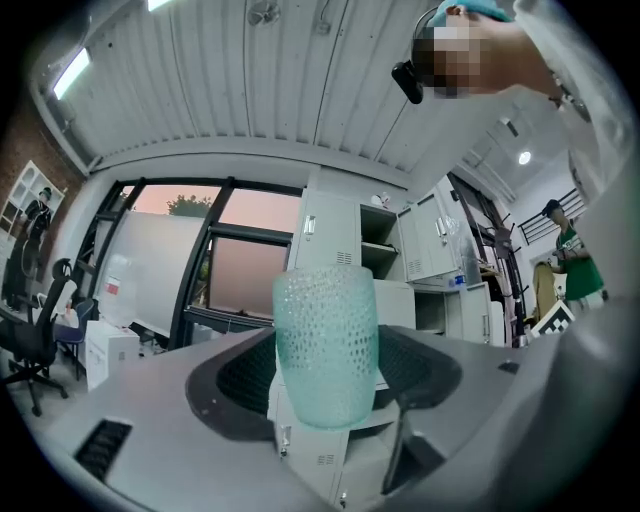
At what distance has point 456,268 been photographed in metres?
0.474

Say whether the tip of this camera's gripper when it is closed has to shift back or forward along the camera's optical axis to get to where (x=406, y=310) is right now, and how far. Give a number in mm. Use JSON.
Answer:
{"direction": "forward", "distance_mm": 509}

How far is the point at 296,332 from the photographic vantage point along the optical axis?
7.6 cm

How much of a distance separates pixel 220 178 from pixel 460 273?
2488 mm

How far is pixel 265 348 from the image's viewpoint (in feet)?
0.234

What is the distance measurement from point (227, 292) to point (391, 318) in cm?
135.4

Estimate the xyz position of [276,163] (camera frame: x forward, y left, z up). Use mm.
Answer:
(1405, 478, 956)

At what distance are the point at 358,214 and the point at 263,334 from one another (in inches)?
30.43

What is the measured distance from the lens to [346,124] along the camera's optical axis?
1.216 m

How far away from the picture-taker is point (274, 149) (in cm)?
138.7

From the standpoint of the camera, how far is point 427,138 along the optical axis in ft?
3.838

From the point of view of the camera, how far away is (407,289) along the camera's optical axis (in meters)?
0.659

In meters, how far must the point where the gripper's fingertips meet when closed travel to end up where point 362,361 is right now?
0.040

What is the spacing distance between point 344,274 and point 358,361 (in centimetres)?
5.0

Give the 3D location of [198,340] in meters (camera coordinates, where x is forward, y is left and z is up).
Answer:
(1.052, 1.141, -0.792)

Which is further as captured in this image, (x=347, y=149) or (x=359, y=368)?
(x=347, y=149)

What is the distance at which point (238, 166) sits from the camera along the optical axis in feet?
4.650

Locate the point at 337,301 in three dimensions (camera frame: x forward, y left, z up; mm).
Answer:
(77, -8, -24)

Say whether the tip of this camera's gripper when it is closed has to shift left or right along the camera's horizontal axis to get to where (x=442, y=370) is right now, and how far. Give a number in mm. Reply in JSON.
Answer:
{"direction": "right", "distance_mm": 33}

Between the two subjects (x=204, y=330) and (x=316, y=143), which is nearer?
(x=204, y=330)

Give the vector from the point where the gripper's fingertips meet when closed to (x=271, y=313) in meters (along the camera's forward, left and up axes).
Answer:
(1.169, 0.467, -0.478)

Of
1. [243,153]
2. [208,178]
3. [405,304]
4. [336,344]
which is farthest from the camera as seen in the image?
[208,178]

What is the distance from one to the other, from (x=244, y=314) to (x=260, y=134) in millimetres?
1862

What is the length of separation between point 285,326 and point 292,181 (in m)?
1.803

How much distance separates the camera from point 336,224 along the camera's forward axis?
0.719 meters

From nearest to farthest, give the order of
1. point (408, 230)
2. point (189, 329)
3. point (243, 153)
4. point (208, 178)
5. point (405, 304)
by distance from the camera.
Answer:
point (405, 304)
point (408, 230)
point (189, 329)
point (243, 153)
point (208, 178)

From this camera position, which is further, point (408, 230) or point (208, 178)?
point (208, 178)
